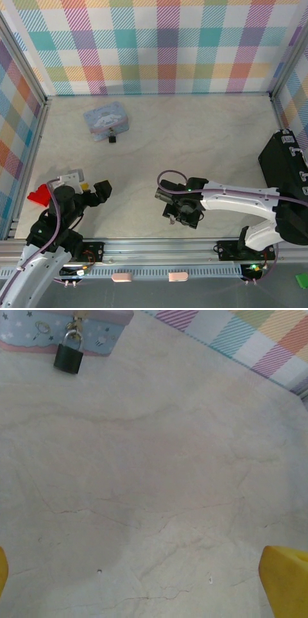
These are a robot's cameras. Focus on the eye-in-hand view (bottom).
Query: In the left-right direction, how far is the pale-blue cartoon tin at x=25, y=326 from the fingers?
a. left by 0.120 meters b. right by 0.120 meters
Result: a
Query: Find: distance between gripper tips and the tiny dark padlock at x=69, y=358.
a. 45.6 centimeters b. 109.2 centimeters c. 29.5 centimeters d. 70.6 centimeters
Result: c
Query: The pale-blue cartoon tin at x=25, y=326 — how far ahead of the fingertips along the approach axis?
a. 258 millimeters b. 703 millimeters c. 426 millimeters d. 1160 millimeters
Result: a
